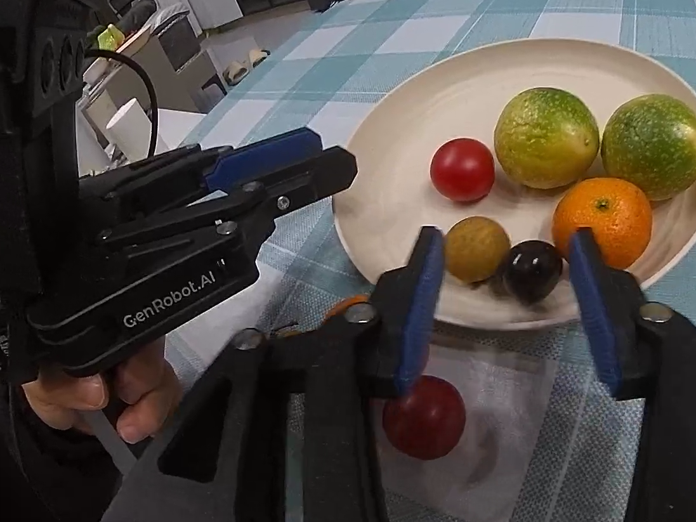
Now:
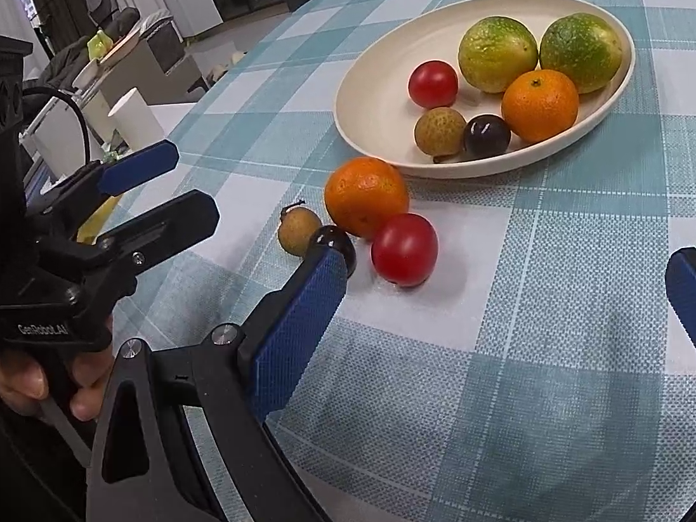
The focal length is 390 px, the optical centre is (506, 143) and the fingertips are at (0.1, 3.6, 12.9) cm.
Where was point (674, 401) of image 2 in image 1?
out of view
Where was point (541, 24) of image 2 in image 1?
[601, 94]
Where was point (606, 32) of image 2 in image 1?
out of view
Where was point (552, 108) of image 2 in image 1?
[622, 242]
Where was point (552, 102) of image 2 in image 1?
[622, 232]
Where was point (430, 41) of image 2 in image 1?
[459, 91]
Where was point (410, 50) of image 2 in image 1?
[434, 102]
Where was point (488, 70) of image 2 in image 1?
[536, 168]
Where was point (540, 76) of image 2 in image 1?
[607, 194]
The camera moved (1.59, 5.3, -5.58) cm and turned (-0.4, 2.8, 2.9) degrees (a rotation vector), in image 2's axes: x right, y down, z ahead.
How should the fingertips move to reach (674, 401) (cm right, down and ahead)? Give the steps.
In image 1: out of view, so can't triangulate
Depth: about 11.2 cm
Right of the camera: about 6.3 cm
Down from the camera: about 9.6 cm
Offset = (right, down, depth) - fingertips = (6.3, 9.6, 11.2) - (0.1, 3.6, 12.9) = (6.2, 6.0, -1.7) cm
If I closed now, would that point be between the fingertips? no
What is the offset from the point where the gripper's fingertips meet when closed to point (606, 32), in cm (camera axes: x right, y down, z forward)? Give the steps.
In image 1: out of view, so can't triangulate
Depth: about 20.9 cm
Right of the camera: about 5.7 cm
Down from the camera: about -6.3 cm
Offset = (right, down, depth) - fingertips = (5.7, -6.3, 20.9) - (0.1, 3.6, 12.9) = (5.6, -9.9, 8.0) cm
If I closed now, would that point be between the fingertips? no
